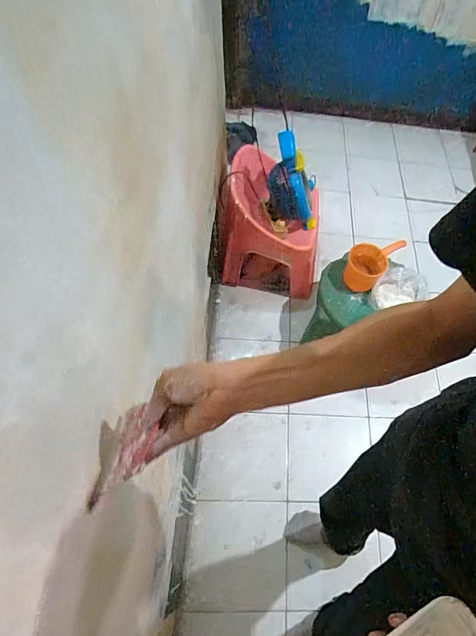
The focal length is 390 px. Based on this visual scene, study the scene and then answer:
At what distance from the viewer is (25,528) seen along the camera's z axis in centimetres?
32.1

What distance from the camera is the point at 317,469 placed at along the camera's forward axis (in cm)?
120.9

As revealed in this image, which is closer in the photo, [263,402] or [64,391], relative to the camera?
[64,391]

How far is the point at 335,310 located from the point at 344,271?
16.6cm

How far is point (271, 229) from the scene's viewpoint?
138.1 cm

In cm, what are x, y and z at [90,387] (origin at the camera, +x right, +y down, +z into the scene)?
(-13.8, 7.0, 40.5)

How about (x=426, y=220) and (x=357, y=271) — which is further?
(x=426, y=220)

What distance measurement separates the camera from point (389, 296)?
4.293 feet

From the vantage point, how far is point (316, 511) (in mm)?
1154

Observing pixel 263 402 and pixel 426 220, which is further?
pixel 426 220

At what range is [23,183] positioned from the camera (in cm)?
60.4

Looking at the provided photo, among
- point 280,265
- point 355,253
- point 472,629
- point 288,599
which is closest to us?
point 472,629

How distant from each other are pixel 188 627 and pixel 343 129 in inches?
93.55

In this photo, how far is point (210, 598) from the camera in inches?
42.48

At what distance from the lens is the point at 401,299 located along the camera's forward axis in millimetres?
1310

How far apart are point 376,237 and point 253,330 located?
2.567 ft

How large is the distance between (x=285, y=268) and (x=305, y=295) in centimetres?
17.4

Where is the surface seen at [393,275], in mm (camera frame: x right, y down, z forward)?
(555, -147, 1304)

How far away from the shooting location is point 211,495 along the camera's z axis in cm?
121.3

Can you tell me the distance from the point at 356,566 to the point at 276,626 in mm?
277

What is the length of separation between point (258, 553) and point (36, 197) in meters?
1.083

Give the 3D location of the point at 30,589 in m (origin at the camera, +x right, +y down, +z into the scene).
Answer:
(-0.161, 0.217, 0.325)

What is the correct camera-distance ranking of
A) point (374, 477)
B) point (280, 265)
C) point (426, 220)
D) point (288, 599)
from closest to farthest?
point (374, 477)
point (288, 599)
point (280, 265)
point (426, 220)
